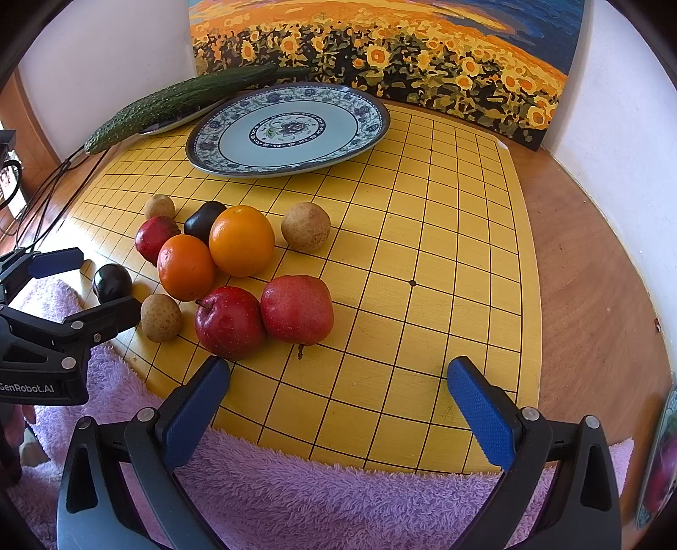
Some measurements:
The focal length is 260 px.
Compute the depth of pixel (432, 426) in camera coordinates. Report lengths in cm. Round it. Tell me briefly. -> Looks like 10 centimeters.
Compute the depth of pixel (454, 155) in camera coordinates. Report lengths in cm. Round it. Tell me briefly. -> Looks like 19 centimeters.
Compute the depth of pixel (253, 379) in camera coordinates. Report lengths in cm. Round it. Tell me briefly. -> Looks like 11 centimeters.
Compute the depth of pixel (169, 161) in camera coordinates. Report lengths in cm. Round it. Tell me briefly. -> Looks like 19 centimeters.
Compute the depth of pixel (387, 177) in camera coordinates. Report lengths in cm. Round it. Tell me briefly. -> Looks like 17 centimeters.
Compute the depth of pixel (461, 82) in camera coordinates. Report lengths in cm. Round it. Tell me briefly. -> Looks like 20 centimeters.
